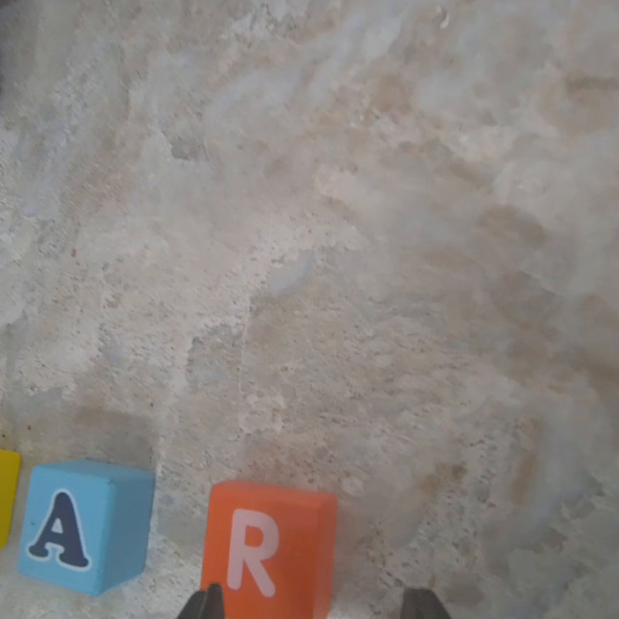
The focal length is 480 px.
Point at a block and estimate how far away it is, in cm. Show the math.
Position in the image: (84, 539)
Opposite edges: (24, 517), (148, 536)
Apparent size = √((148 − 24)² + (536 − 517)²) = 125 px
True size ≈ 3.5 cm
Distance from the camera = focal length × true size ÷ apparent size = 480 × 3.5 ÷ 125 = 13.4 cm
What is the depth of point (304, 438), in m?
0.136
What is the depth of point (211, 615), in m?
0.081
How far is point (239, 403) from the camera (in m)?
0.143
